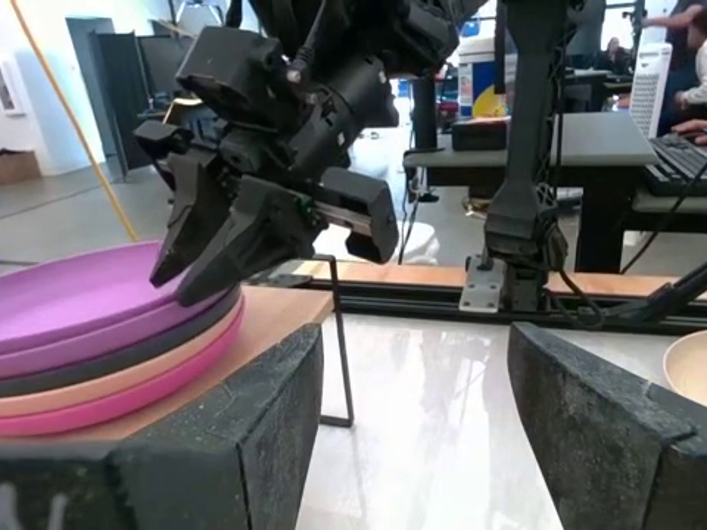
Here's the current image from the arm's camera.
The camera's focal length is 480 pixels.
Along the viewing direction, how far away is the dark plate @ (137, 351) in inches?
10.4 inches
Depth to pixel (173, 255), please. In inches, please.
10.9 inches
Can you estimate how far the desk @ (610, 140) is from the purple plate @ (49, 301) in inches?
37.5 inches
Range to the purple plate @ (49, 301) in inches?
14.1 inches
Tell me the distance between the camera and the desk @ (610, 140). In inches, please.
35.8 inches
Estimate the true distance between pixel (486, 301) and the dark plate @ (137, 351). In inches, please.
18.4 inches
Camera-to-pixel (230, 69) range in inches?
9.4 inches
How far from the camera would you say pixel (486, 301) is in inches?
24.6 inches
